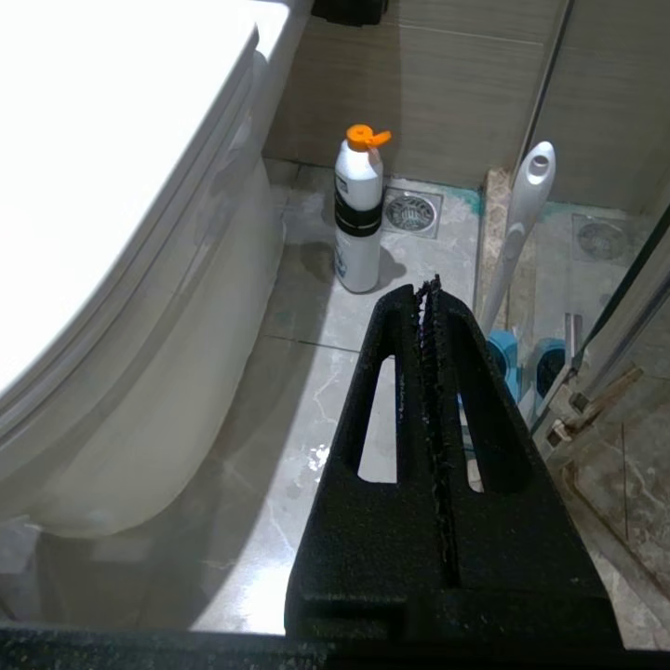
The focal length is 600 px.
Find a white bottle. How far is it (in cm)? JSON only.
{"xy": [359, 164], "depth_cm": 72.8}
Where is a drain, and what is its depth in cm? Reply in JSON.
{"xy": [599, 235], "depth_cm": 46.1}
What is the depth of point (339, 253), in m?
0.861
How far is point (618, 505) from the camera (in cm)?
73.5
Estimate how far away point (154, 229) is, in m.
0.416
